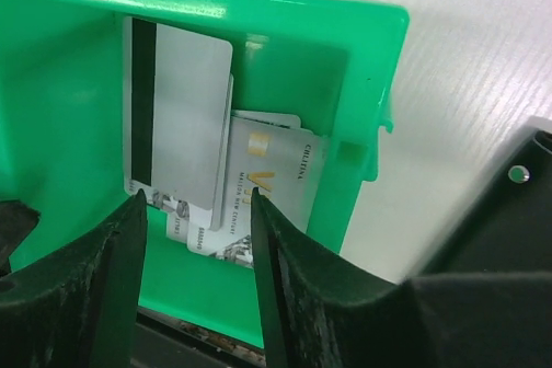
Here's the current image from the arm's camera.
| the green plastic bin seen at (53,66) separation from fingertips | 7.1 centimeters |
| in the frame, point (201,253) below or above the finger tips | below |
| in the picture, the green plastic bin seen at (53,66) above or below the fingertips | above |
